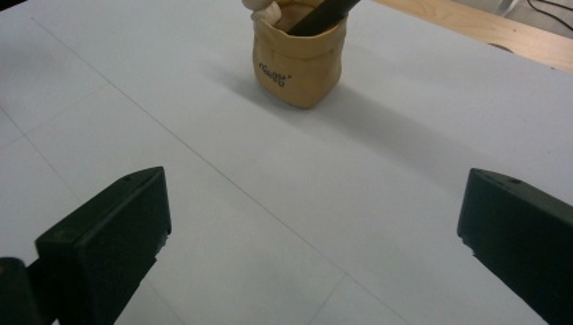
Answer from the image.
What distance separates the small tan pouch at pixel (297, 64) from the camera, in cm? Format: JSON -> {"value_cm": 23.6}
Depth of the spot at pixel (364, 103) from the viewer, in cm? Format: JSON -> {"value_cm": 28.1}
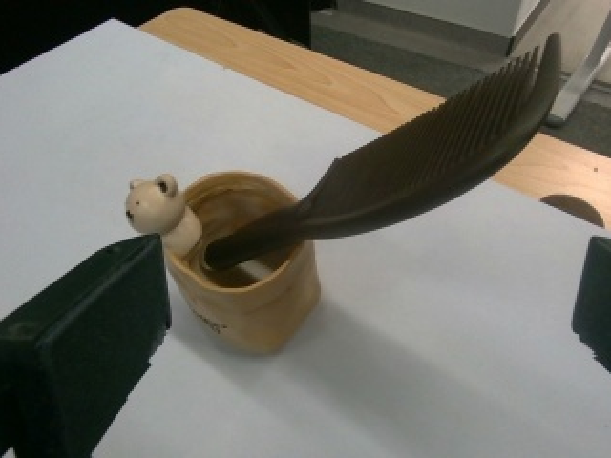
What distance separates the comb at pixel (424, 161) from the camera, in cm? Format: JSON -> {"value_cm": 11.9}
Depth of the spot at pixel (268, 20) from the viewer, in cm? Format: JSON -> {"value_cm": 137.8}
